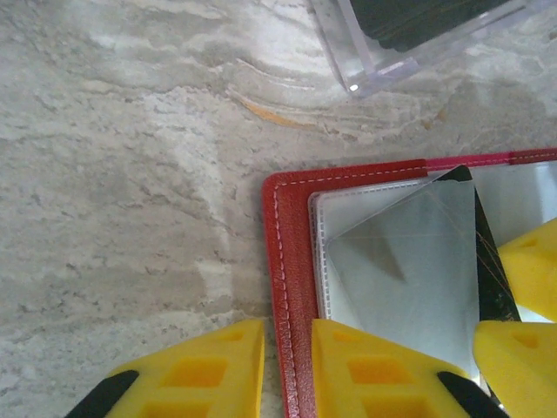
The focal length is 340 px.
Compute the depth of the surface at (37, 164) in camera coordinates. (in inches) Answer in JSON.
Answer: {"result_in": 3.2}
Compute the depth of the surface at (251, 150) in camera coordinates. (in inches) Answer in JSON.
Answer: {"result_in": 3.9}
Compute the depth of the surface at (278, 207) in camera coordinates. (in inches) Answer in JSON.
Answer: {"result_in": 3.8}
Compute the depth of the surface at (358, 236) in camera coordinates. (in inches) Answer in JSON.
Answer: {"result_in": 4.0}
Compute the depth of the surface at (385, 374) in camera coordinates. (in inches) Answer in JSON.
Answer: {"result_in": 2.8}
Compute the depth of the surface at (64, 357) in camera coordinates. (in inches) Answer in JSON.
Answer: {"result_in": 3.4}
